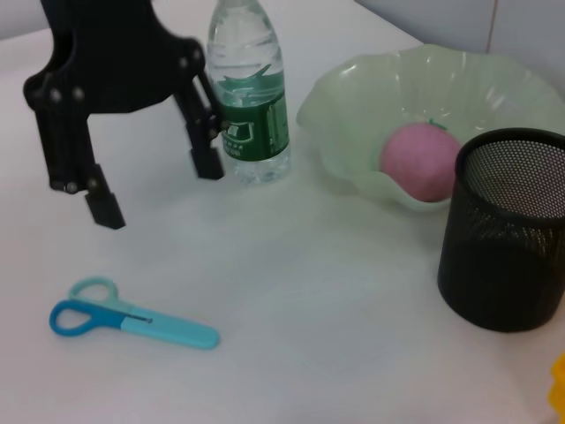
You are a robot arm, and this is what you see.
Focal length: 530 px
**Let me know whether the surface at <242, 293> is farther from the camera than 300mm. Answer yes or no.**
yes

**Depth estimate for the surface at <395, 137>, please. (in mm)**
Somewhere near 424mm.

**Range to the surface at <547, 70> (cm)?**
Around 51.5cm.

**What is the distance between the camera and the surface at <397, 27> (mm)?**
The camera is 705mm from the surface at <397, 27>.

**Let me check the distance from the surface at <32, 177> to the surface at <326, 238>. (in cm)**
Around 28.7cm, point to point.

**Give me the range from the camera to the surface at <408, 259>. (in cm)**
Estimated at 39.9cm.

